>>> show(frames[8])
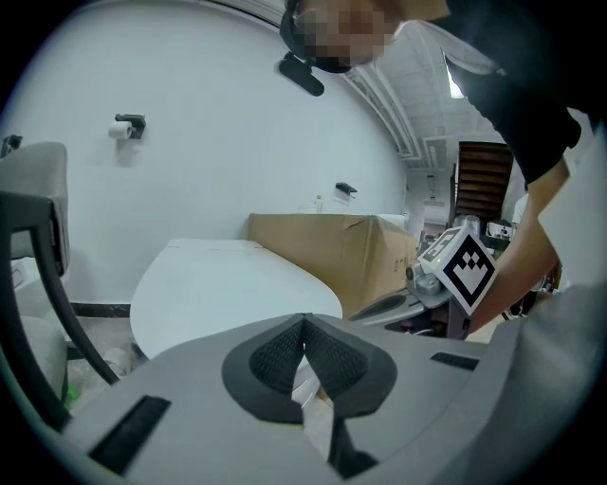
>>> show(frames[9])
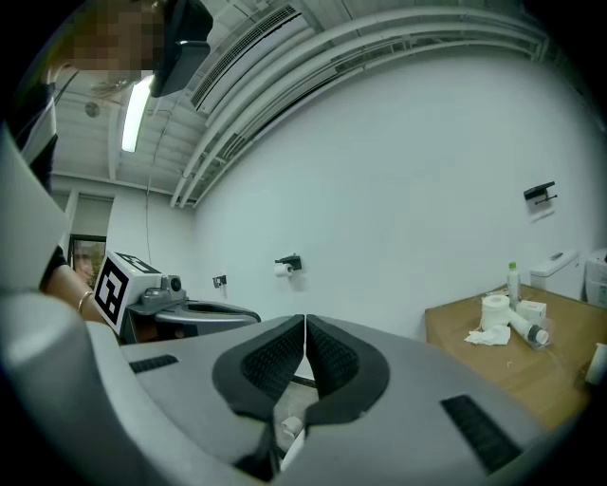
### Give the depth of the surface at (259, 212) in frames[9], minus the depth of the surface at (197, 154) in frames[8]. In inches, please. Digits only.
26.4

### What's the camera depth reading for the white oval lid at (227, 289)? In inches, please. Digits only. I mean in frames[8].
9.2

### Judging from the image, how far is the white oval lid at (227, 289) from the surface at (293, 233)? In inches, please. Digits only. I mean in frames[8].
12.4

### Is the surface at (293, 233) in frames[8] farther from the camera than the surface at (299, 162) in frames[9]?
no

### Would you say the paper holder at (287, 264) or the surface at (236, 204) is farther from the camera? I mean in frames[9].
surface at (236, 204)

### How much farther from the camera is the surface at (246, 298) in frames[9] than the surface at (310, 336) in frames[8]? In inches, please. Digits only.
49.1

